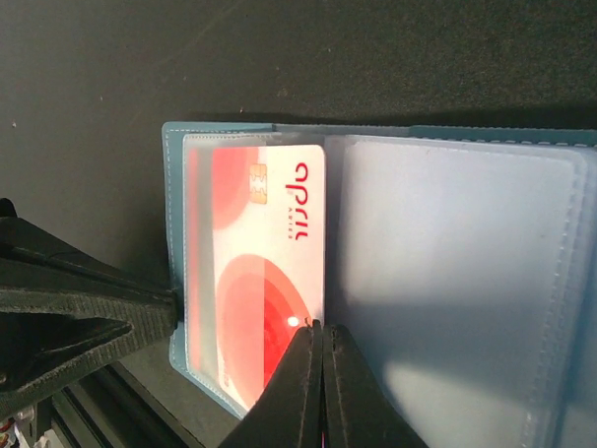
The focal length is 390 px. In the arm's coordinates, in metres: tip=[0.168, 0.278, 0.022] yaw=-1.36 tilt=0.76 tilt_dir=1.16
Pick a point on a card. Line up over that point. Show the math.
Card: at (266, 211)
Going straight down, the gripper lands at: (330, 342)
Error right in the image: about -0.022 m
Error up in the image: about 0.033 m
Image right, in the arm's axes = (cos(yaw), sin(yaw)) = (cos(-1.36), sin(-1.36)) = (0.209, -0.978)
Image up, in the arm's axes = (-sin(yaw), cos(yaw)) = (0.978, 0.209)
Move = error right * image right + error up * image up = -0.022 * (0.209, -0.978) + 0.033 * (0.978, 0.209) = (0.028, 0.028) m
New position = tip + move = (0.168, 0.278) + (0.028, 0.028) = (0.196, 0.306) m
Length of the move = sqrt(0.028^2 + 0.028^2) = 0.040 m
Lined up before the move (within 0.02 m)? 0.040 >= 0.02, so no
